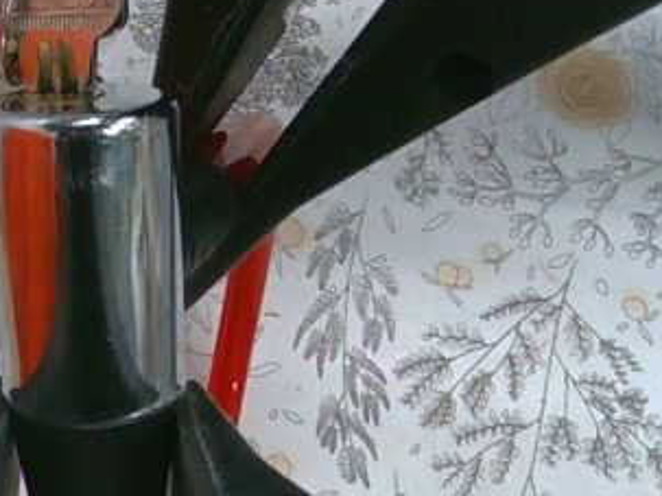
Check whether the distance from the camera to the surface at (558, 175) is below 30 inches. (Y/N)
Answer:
Y
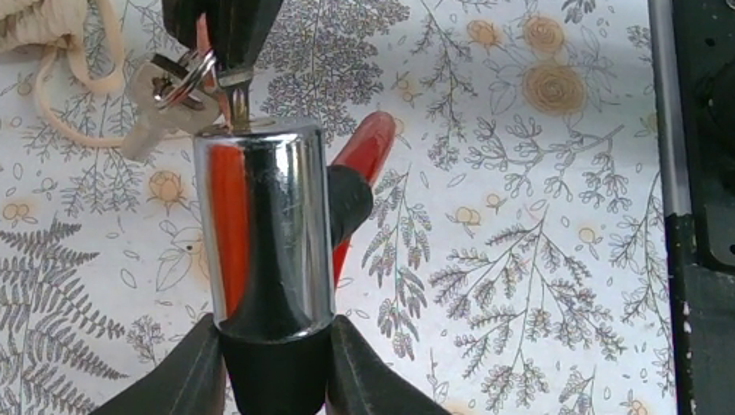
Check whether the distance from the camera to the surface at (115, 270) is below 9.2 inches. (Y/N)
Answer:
N
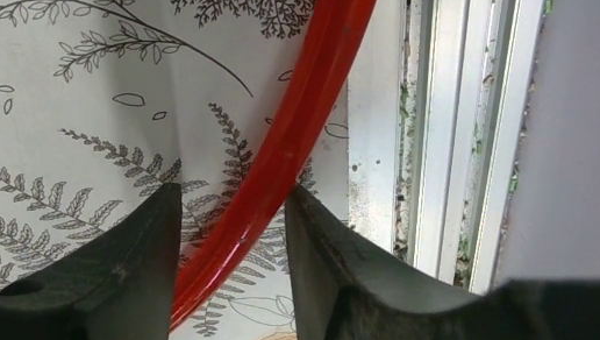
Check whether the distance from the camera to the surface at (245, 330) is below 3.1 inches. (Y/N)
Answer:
N
